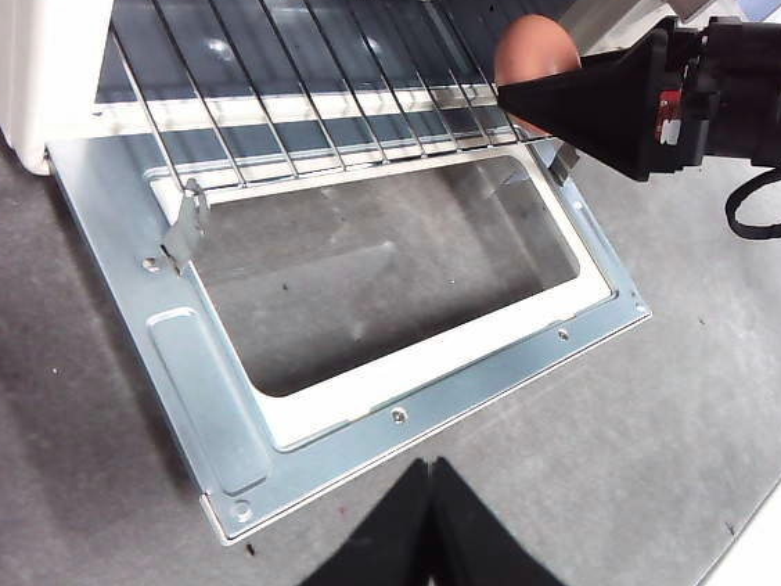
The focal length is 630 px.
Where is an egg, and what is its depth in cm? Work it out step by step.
Location: (533, 53)
Edges: (495, 55), (571, 38)
Span in the image = √((571 - 495)² + (55 - 38)²) = 78 px
True span ≈ 4.0 cm
Depth = focal length · true span / span in the image = 630 · 4.0 / 78 = 32.3 cm
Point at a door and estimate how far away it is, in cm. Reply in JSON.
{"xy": [227, 407], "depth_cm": 22.6}
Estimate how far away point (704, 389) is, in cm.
47.1
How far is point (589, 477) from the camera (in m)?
0.372
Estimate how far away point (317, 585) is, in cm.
7.9
